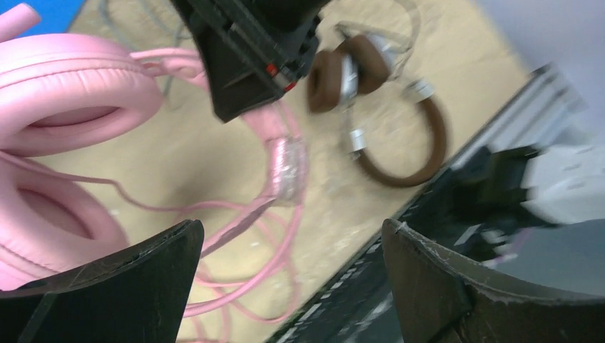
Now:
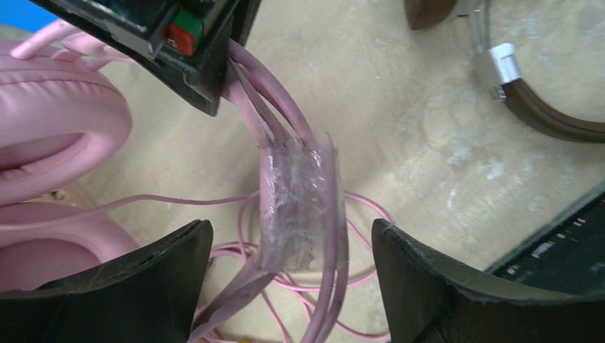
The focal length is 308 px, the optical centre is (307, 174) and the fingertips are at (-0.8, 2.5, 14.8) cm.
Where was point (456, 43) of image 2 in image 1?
[332, 125]
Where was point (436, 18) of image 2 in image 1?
[327, 109]
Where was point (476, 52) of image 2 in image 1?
[342, 132]
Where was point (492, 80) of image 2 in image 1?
[349, 149]
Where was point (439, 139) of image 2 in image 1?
[320, 180]
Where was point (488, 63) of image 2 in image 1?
[348, 139]
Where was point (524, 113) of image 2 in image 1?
[366, 168]
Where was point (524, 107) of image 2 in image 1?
[366, 164]
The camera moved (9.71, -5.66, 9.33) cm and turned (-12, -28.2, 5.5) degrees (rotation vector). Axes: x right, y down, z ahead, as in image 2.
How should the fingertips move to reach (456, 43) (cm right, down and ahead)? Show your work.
Same point in image 1: (332, 125)
Lens distortion: small
With the camera's turn undone = (332, 125) rotated by (12, 28.2, -5.5) degrees = (504, 26)
Disparity in x = 504 - 456 = 48 px
Pixels from centre = 504 - 307 = 197 px
Depth = (focal length · move right - pixels from centre · move ahead) / disparity = (308 · 9.71 - 197 · 9.33) / 48 = (2990.68 - 1838.01) / 48 = 1152.67 / 48 = 24.0 cm
Right of the camera ≈ 11.8 cm
Down from the camera ≈ -10.3 cm
Offset = (right, down, depth) - fingertips = (11.8, -10.3, 24.0) - (-0.8, 2.5, 14.8) = (12.6, -12.8, 9.2) cm
Would the fingertips close on that exact spot? no
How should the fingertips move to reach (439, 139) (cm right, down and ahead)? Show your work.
Same point in image 1: (320, 180)
Lens distortion: small
With the camera's turn undone = (320, 180) rotated by (12, 28.2, -5.5) degrees = (489, 99)
Disparity in x = 489 - 439 = 50 px
Pixels from centre = 489 - 307 = 182 px
Depth = (focal length · move right - pixels from centre · move ahead) / disparity = (308 · 9.71 - 182 · 9.33) / 50 = (2990.68 - 1698.06) / 50 = 1292.62 / 50 = 25.9 cm
Right of the camera = (x - centre x) · depth / focal length = (439 - 307) · 25.9 / 308 = 11.1 cm
Down from the camera = (y - centre y) · depth / focal length = (139 - 174) · 25.9 / 308 = -2.9 cm
Offset = (right, down, depth) - fingertips = (11.1, -2.9, 25.9) - (-0.8, 2.5, 14.8) = (11.9, -5.4, 11.1) cm
Would the fingertips close on that exact spot? no
